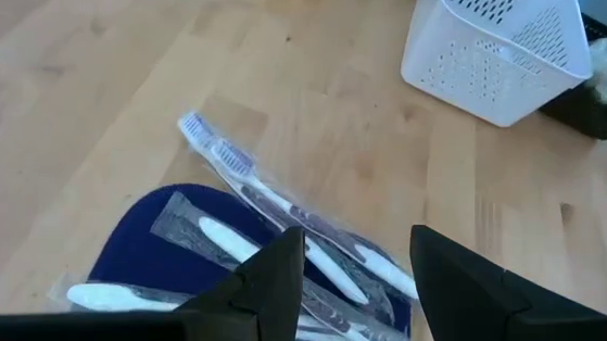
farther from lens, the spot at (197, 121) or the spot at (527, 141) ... The spot at (527, 141)
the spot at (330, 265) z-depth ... 223 millimeters
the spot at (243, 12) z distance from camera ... 328 millimeters
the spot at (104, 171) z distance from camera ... 226 millimeters
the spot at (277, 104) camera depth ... 286 millimeters
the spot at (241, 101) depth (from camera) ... 279 millimeters
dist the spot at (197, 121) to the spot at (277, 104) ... 66 millimeters
